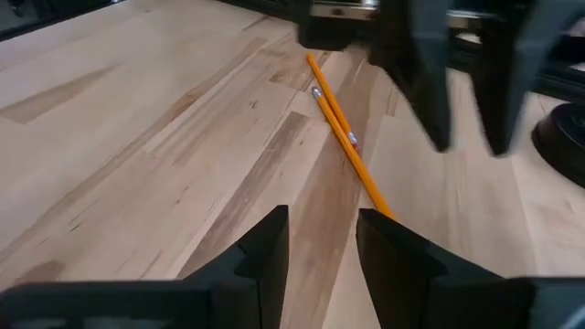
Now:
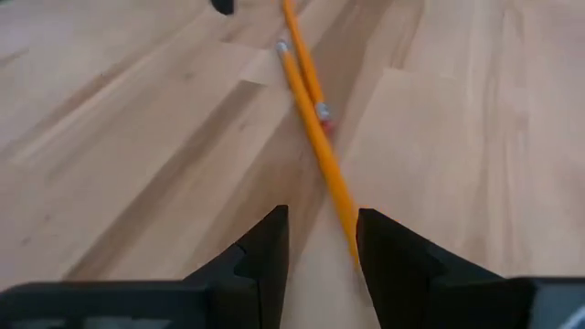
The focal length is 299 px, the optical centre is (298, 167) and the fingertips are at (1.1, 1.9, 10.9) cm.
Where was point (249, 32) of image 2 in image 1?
[289, 77]
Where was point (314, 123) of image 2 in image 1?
[349, 145]
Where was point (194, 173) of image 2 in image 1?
[277, 168]
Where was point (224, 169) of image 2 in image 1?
[297, 168]
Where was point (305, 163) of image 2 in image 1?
[346, 169]
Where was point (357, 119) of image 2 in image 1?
[372, 145]
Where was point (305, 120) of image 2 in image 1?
[342, 142]
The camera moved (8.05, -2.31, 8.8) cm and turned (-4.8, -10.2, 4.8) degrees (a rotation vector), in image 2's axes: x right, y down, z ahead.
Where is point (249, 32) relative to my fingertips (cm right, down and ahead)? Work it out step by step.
Same point in image 1: (289, 77)
Lens distortion: small
With the camera's turn undone = (289, 77) rotated by (4.8, 10.2, -4.8) degrees = (334, 47)
Parallax in x = 334 − 249 = 85 px
Pixels from centre = 334 − 298 = 36 px
Depth = (focal length × move right − pixels from centre × move ahead) / parallax = (299 × 8.05 − 36 × 8.8) / 85 = (2406.95 − 316.8) / 85 = 2090.15 / 85 = 24.6 cm
Right of the camera = (x − centre x) × depth / focal length = (249 − 298) × 24.6 / 299 = -4.0 cm
Down from the camera = (y − centre y) × depth / focal length = (32 − 167) × 24.6 / 299 = -11.1 cm
Offset = (right, down, depth) − fingertips = (-4.0, -11.1, 24.6) − (1.1, 1.9, 10.9) = (-5.1, -13.0, 13.7) cm
Between the fingers? no
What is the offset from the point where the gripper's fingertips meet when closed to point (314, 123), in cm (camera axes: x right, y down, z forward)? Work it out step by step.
Same point in image 1: (349, 145)
Lens distortion: small
With the camera's turn undone = (349, 145) rotated by (4.8, 10.2, -4.8) degrees = (404, 111)
Parallax in x = 404 − 314 = 90 px
Pixels from centre = 404 − 298 = 106 px
Depth = (focal length × move right − pixels from centre × move ahead) / parallax = (299 × 8.05 − 106 × 8.8) / 90 = (2406.95 − 932.8) / 90 = 1474.15 / 90 = 16.4 cm
Right of the camera = (x − centre x) × depth / focal length = (314 − 298) × 16.4 / 299 = 0.9 cm
Down from the camera = (y − centre y) × depth / focal length = (123 − 167) × 16.4 / 299 = -2.4 cm
Offset = (right, down, depth) − fingertips = (0.9, -2.4, 16.4) − (1.1, 1.9, 10.9) = (-0.2, -4.3, 5.5) cm
Between the fingers? no
